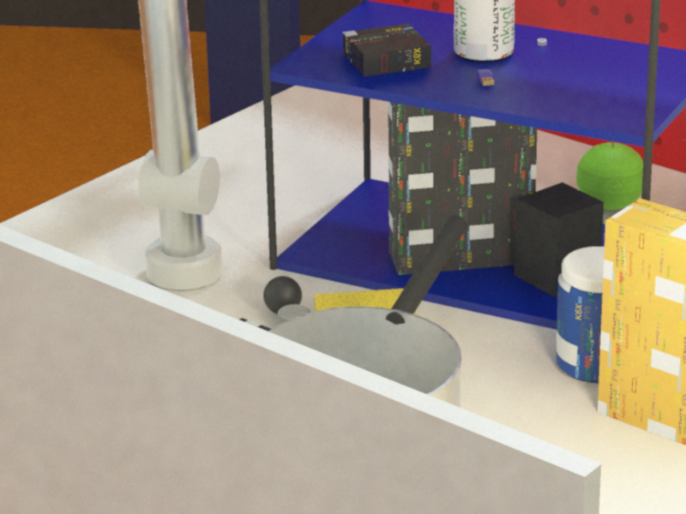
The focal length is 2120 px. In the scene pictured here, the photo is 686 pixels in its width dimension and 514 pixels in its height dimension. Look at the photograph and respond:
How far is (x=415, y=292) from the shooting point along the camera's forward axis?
2119mm

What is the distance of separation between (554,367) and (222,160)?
65.6 cm

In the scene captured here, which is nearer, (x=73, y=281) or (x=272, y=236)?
(x=73, y=281)

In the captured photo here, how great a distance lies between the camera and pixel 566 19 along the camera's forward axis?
2777mm

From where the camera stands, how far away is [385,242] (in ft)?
8.079

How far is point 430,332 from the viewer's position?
81.71 inches

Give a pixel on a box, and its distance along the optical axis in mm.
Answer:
[387,50], 2299 mm

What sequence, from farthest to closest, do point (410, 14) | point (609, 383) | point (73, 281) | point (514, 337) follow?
point (410, 14) → point (514, 337) → point (609, 383) → point (73, 281)

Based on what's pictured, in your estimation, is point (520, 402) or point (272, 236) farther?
point (272, 236)

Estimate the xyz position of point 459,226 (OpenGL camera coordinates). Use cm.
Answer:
(12.1, 3.2, -220.4)

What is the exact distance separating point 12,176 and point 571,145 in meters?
2.229

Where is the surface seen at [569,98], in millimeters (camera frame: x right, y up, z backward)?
(239, 168, -2238)

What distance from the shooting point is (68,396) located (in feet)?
5.775

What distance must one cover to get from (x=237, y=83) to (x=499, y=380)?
106.78 inches

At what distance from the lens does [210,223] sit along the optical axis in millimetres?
2540

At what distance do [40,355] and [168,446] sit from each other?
14.8 centimetres

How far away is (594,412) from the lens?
213.7 cm

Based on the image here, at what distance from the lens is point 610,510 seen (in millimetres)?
1981
